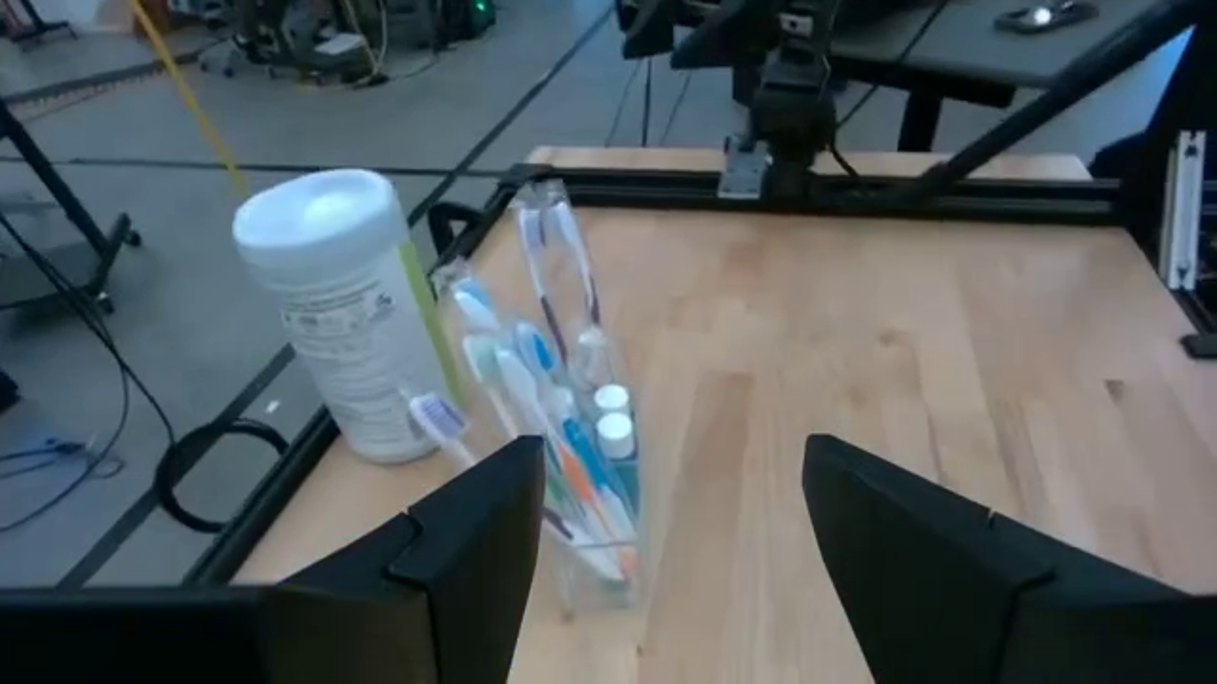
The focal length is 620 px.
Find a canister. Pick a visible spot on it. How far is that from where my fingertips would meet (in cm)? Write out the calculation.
Where the fingertips would meet: pixel (670, 455), depth ≈ 11.0 cm
Canister: pixel (352, 323), depth ≈ 41.2 cm
Ahead = object depth − fingertip depth = 41.2 − 11.0 = 30.2 cm
Right of the fingertips ≈ -18.5 cm
Down from the fingertips ≈ -3.5 cm
Distance = √(ahead² + right² + down²) = √(30.2² + (-18.5)² + (-3.5)²) = 35.6 cm
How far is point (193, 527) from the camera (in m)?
1.417
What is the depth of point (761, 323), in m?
0.596
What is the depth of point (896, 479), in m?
0.086
